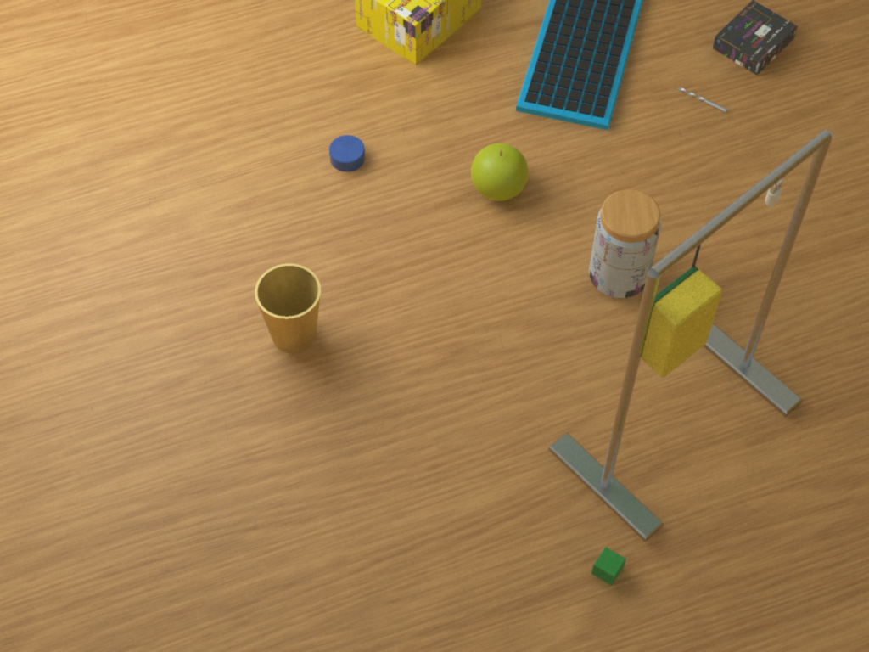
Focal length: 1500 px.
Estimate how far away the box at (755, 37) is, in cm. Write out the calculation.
True size ~ 8.3 cm
Edges: (730, 22), (780, 52)
Size in pixels = sqrt((780 - 730)**2 + (52 - 22)**2) = 58 px
Depth = focal length * true size / size in pixels = 1500 * 8.3 / 58 = 214.7 cm
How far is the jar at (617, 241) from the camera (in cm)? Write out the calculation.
True size ~ 7.6 cm
Edges: (594, 237), (655, 250)
Size in pixels = sqrt((655 - 594)**2 + (250 - 237)**2) = 62 px
Depth = focal length * true size / size in pixels = 1500 * 7.6 / 62 = 183.9 cm
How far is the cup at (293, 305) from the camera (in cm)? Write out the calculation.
True size ~ 10.9 cm
Edges: (277, 266), (310, 346)
Size in pixels = sqrt((310 - 277)**2 + (346 - 266)**2) = 87 px
Depth = focal length * true size / size in pixels = 1500 * 10.9 / 87 = 187.9 cm
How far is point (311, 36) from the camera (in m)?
2.14
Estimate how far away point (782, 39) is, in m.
2.10
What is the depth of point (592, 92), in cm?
206.4
